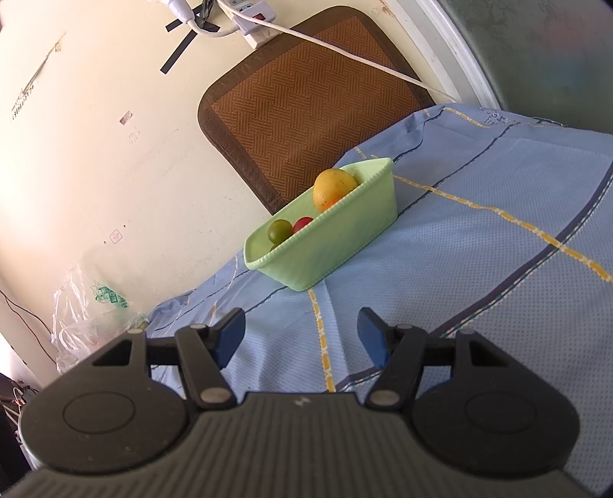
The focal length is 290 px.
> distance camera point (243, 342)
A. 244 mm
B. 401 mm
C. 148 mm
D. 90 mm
A
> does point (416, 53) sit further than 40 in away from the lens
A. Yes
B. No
B
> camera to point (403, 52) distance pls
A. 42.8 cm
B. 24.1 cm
A
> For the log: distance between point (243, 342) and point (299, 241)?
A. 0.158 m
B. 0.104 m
B
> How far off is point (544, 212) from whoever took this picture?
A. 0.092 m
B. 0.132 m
B
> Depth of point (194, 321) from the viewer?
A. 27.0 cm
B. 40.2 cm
B
